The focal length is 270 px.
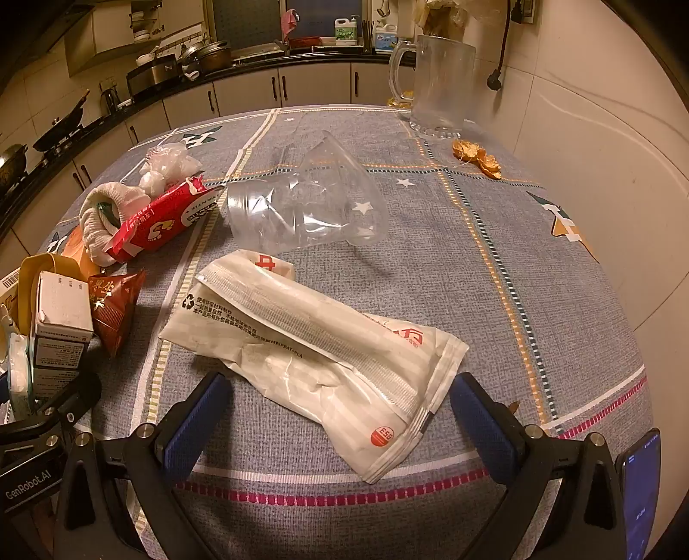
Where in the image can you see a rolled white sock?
(103, 220)

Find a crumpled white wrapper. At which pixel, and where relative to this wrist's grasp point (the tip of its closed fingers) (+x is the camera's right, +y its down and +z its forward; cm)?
[315, 349], offset (-1.0, -1.7, -3.3)

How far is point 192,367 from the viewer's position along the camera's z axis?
11.5cm

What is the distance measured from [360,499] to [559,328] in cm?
15.2

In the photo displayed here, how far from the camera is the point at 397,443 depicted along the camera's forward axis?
0.295ft

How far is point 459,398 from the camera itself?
0.095 metres

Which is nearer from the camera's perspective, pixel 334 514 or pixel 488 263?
pixel 334 514

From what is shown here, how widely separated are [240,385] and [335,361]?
0.049 meters

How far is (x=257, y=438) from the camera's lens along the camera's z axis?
0.098 meters

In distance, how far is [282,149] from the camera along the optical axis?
257mm

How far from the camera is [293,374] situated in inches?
4.13

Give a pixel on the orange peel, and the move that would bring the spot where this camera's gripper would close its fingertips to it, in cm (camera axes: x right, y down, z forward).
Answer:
(478, 157), offset (15.6, -19.4, 11.0)

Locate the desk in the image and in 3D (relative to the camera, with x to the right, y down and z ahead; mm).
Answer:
[431,267], at (56, -18, 154)

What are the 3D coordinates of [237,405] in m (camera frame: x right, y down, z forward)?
(-0.046, 0.049, 0.106)

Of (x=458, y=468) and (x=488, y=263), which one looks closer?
(x=458, y=468)

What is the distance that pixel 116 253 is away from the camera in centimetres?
12.3

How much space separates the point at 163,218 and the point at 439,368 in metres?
0.179

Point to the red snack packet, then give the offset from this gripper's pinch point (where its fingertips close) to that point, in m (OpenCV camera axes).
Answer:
(159, 220), offset (-0.115, -0.085, 0.005)

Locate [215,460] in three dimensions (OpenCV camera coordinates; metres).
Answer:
(-0.055, 0.072, 0.090)

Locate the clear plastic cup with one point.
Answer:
(306, 203)

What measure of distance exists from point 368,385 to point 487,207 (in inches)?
7.50

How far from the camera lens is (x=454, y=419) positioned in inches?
4.00
